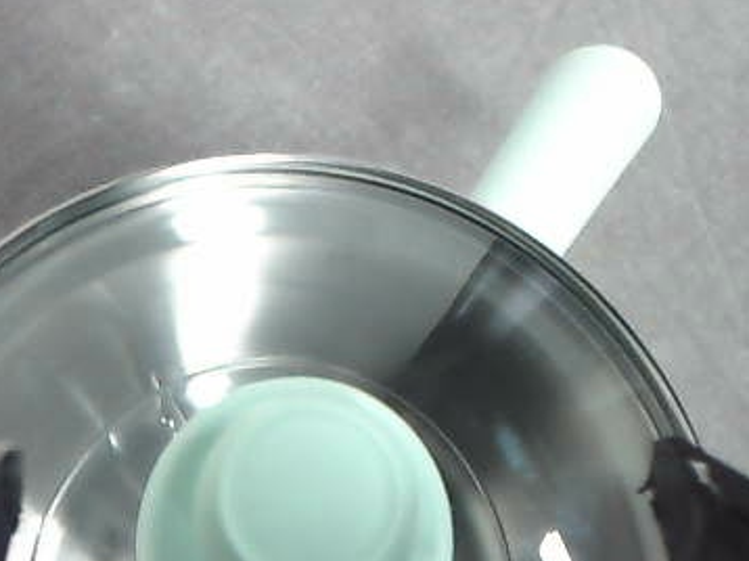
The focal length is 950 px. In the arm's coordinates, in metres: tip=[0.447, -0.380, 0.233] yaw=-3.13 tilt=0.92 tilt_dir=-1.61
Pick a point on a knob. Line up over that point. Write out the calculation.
Knob: at (296, 536)
Spot straight below the gripper: (342, 489)
Gap right in the picture ≈ -0.006 m
Gap up in the picture ≈ -0.006 m
Picture right, in the arm's axes = (cos(yaw), sin(yaw)) = (cos(-3.13), sin(-3.13)) = (-1.000, -0.012)
Picture up, in the arm's axes = (-sin(yaw), cos(yaw)) = (0.012, -1.000)
Move = gap right × picture right + gap up × picture up = -0.006 × (-1.000, -0.012) + (-0.006) × (0.012, -1.000) = (0.006, 0.006) m
Goal = tip + move = (0.447, -0.380) + (0.006, 0.006) = (0.453, -0.374) m
Distance to move = √(0.006² + 0.006²) = 0.008 m
Lined up before moving (within 0.02 m)? 0.008 < 0.02, so yes
